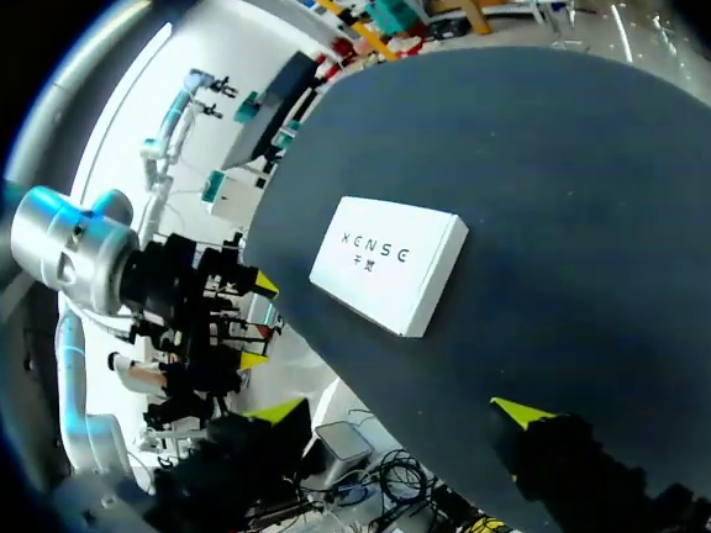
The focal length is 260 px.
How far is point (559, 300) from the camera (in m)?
0.222
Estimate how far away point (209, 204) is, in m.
2.210
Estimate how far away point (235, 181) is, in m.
2.145
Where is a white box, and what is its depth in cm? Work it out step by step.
Position in the image: (386, 256)
Opposite edges: (361, 315), (408, 206)
Apparent size = √((408 − 361)² + (315 − 206)²) = 119 px
Real size ≈ 14.7 cm
Depth = focal length × real size / apparent size = 260 × 14.7 / 119 = 32.1 cm
